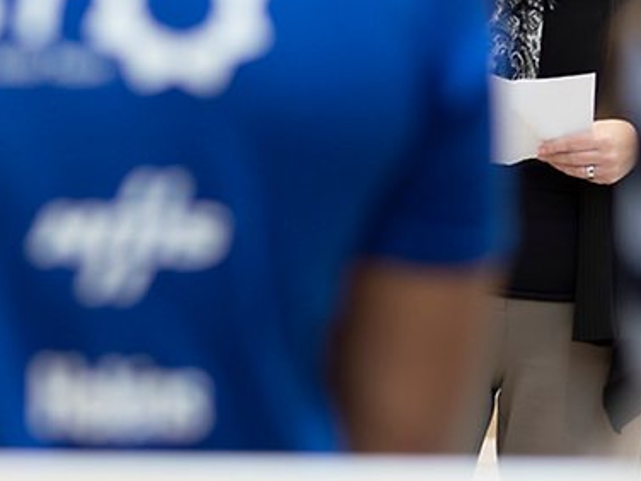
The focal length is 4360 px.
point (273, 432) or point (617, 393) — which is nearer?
point (273, 432)

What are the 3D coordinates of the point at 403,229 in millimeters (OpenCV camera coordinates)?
(46, -6, 2419)

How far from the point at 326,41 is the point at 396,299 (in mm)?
249

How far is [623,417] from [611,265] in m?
0.24

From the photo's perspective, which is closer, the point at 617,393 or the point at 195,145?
the point at 195,145

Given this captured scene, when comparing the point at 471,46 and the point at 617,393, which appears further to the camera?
the point at 617,393

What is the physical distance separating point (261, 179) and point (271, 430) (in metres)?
0.16

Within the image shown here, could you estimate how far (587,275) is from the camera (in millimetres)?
6251

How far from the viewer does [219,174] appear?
87.5 inches

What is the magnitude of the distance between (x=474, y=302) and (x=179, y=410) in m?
0.27

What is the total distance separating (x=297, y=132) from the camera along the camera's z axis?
88.7 inches

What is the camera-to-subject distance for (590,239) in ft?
20.6

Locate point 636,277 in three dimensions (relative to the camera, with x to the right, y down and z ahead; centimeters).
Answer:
(15, 2, 208)

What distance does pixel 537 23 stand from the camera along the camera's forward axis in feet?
21.1

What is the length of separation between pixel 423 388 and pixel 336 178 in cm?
23

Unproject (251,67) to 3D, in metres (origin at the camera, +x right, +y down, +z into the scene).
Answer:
(-0.04, -0.09, 2.23)

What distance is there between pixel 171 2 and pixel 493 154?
0.33 metres

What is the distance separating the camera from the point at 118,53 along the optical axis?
86.7 inches

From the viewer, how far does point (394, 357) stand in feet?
8.11

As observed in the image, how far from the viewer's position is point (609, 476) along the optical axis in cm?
182

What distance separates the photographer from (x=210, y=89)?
222cm
